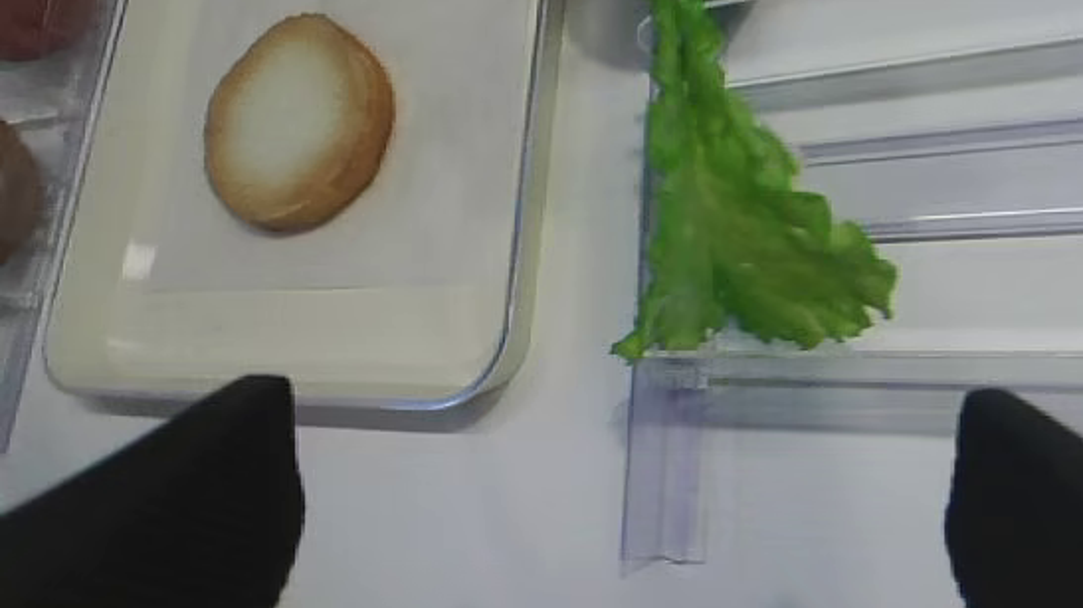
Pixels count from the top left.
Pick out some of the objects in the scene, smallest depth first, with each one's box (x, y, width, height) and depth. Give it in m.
1. round bread bun: [204, 14, 190, 220]; 0.410 m
2. round bread bun: [0, 121, 44, 142]; 0.496 m

